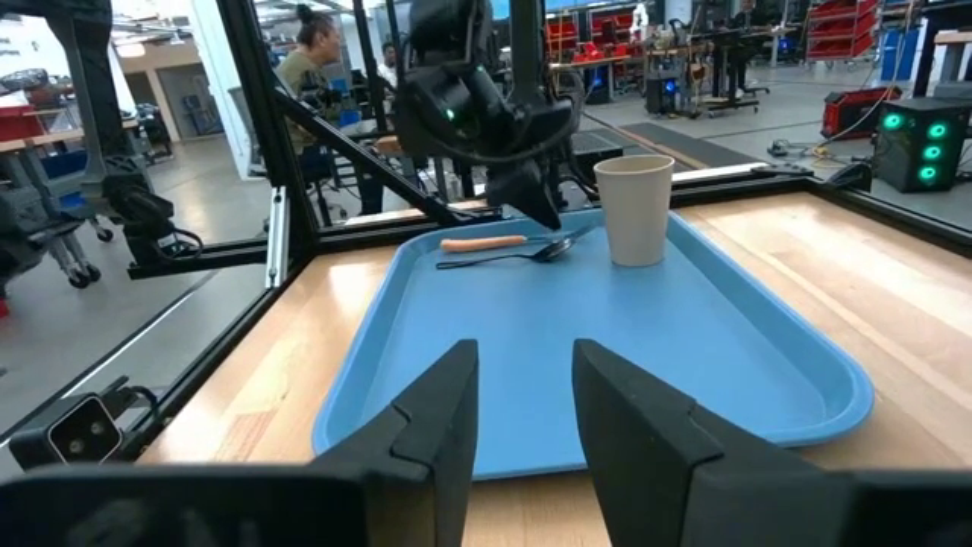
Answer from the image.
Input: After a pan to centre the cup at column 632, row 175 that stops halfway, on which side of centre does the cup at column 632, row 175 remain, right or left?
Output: Right
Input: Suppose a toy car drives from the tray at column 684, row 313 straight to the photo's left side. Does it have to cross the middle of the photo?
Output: Yes
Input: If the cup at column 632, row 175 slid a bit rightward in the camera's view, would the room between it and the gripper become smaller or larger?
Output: Larger
